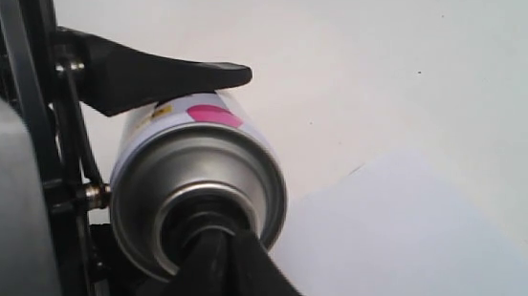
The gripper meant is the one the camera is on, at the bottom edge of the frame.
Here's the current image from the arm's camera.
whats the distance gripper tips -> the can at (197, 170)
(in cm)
About 3 centimetres.

